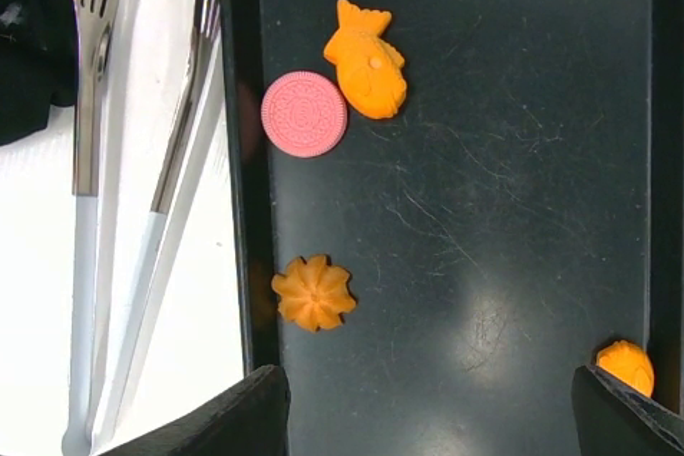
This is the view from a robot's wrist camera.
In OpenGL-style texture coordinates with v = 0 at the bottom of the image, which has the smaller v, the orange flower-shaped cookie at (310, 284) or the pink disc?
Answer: The orange flower-shaped cookie
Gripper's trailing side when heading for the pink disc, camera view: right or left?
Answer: Right
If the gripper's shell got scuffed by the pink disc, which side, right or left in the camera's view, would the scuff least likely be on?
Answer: Right
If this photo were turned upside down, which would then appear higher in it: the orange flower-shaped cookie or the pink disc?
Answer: The orange flower-shaped cookie
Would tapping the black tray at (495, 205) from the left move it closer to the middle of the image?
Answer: No
